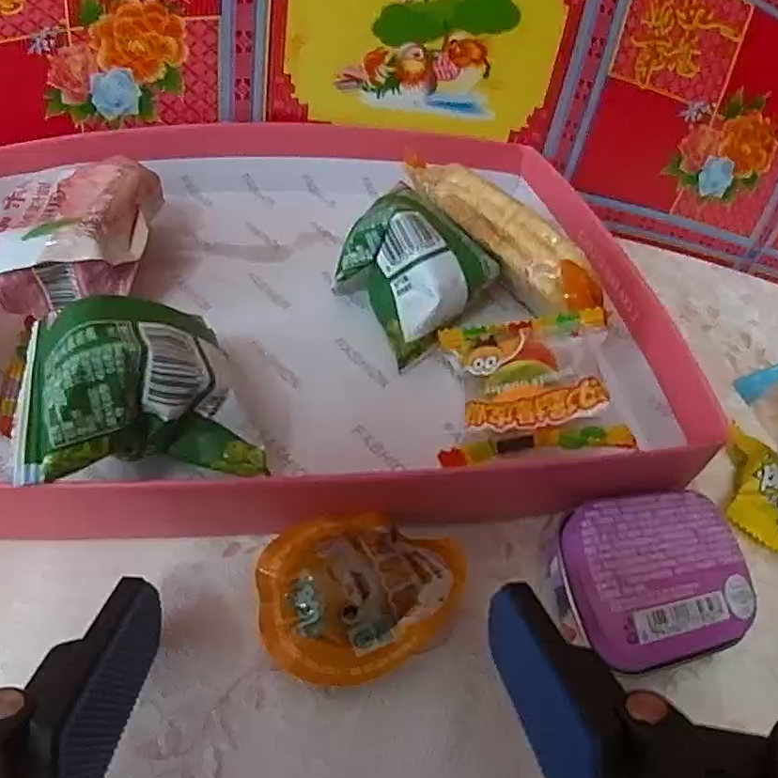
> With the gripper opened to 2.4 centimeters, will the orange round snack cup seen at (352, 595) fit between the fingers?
no
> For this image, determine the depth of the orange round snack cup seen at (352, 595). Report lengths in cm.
11.5
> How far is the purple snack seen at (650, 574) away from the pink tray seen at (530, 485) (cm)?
3.9
